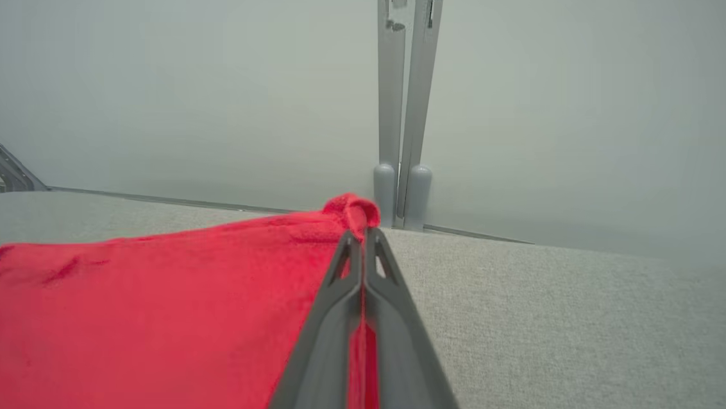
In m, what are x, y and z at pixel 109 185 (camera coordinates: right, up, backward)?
(-0.645, 0.049, -0.771)

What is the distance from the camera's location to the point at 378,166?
1.940ft

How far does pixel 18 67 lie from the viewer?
538 millimetres

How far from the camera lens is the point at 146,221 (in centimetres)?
36.4

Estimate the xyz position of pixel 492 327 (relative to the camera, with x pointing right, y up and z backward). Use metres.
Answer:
(0.106, -0.101, -0.260)

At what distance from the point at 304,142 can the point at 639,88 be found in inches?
19.55

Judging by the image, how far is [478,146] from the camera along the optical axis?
1.740 ft

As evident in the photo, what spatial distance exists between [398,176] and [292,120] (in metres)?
0.220

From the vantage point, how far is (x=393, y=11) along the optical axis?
407mm

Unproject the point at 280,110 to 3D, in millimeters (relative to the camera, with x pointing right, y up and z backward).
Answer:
(-139, 158, -534)

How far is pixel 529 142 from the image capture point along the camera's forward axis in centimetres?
50.6

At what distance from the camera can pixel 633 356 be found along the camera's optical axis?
24.2cm

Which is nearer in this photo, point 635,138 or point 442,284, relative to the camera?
point 442,284

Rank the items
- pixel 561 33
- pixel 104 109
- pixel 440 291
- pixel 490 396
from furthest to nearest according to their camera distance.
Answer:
pixel 104 109, pixel 561 33, pixel 440 291, pixel 490 396

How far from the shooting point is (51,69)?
1.748 feet

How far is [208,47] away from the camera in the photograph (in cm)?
46.8

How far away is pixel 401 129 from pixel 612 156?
1.069 feet

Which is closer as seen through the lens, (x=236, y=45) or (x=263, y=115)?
(x=236, y=45)

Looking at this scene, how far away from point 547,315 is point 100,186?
99.1cm

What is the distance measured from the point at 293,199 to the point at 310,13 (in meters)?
0.381

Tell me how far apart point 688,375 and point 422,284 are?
0.207 metres

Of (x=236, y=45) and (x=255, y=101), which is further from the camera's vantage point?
(x=255, y=101)

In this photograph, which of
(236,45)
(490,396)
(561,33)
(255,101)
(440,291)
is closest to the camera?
(490,396)
